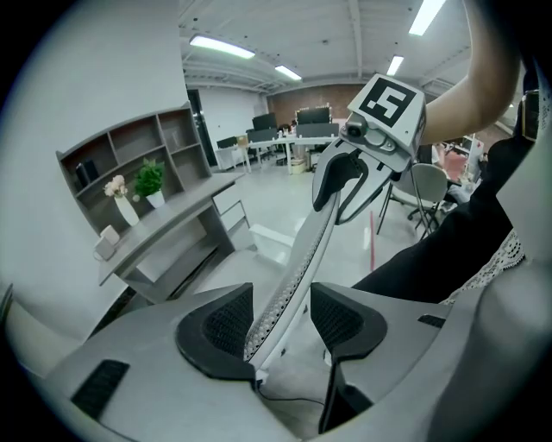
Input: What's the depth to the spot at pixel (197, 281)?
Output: ~101.9 centimetres
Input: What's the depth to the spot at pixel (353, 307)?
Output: ~4.9 centimetres
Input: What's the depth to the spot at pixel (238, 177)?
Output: ~82.6 centimetres
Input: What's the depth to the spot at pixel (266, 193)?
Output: ~225.9 centimetres
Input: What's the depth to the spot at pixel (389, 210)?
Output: ~137.5 centimetres
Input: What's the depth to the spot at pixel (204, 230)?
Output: ~107.9 centimetres
